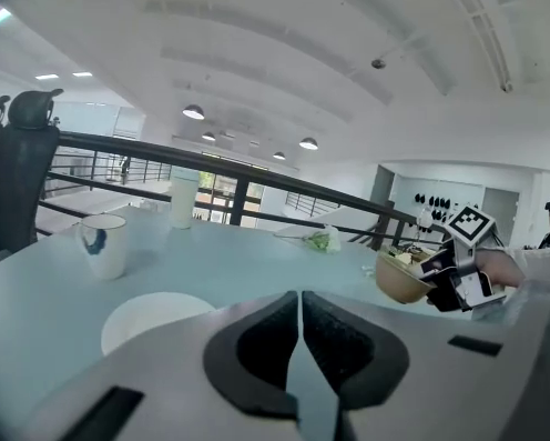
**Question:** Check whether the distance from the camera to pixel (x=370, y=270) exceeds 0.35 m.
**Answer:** Yes.

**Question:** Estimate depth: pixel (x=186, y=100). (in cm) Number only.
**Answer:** 431.3

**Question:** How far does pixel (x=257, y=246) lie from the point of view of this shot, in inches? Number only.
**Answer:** 21.8

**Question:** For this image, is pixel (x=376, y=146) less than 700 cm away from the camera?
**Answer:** Yes.

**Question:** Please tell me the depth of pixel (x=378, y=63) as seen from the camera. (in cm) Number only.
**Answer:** 138.2

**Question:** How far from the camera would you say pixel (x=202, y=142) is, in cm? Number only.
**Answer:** 598.1

